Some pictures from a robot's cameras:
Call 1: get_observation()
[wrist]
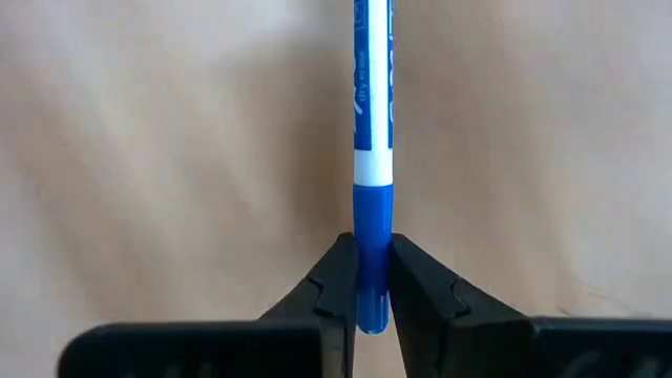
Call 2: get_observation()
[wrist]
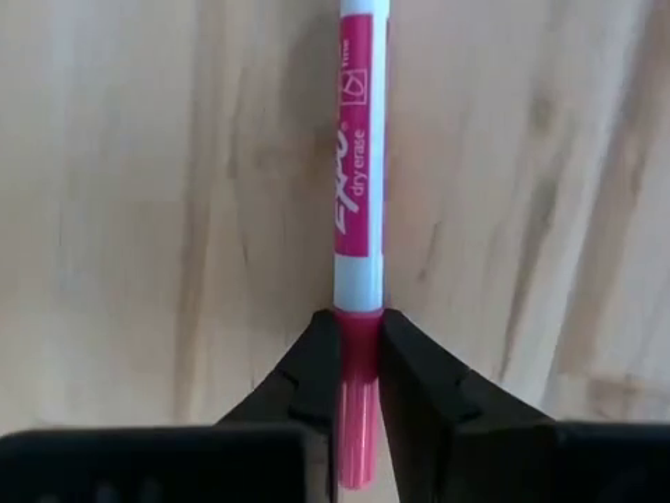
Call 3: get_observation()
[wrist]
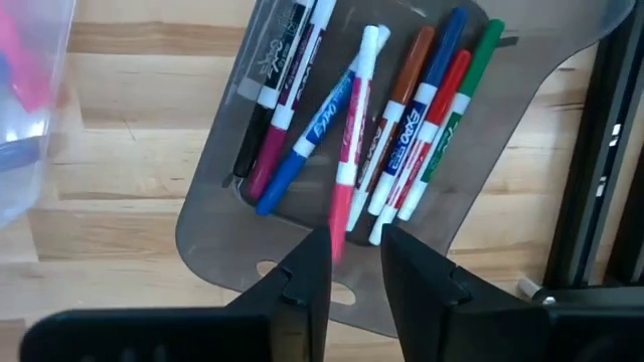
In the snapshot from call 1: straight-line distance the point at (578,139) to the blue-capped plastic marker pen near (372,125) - 6.8 cm
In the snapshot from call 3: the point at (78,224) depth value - 21.4 cm
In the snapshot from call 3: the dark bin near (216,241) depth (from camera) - 22.8 cm
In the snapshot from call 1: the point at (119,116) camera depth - 11.3 cm
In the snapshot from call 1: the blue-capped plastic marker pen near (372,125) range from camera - 8.9 cm
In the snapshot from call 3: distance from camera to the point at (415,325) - 7.5 cm
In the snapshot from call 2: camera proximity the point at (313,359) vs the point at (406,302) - the point at (313,359)
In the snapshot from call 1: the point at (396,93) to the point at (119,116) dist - 9.2 cm
